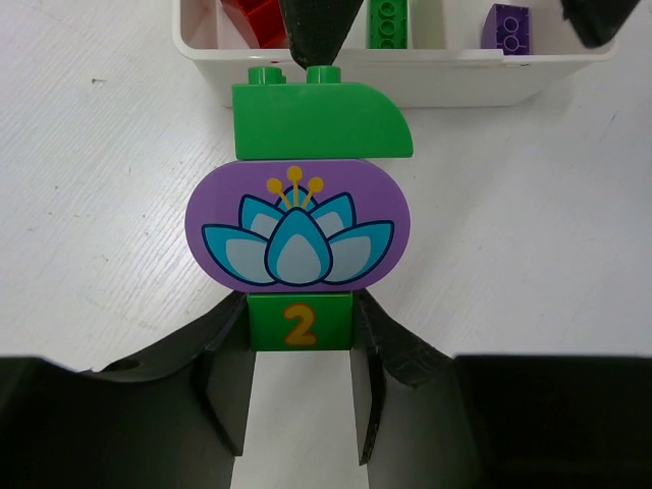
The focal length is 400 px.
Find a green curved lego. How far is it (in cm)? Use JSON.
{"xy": [320, 117], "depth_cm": 10.2}
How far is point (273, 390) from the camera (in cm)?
31.0
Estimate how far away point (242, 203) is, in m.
0.108
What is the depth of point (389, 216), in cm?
11.1
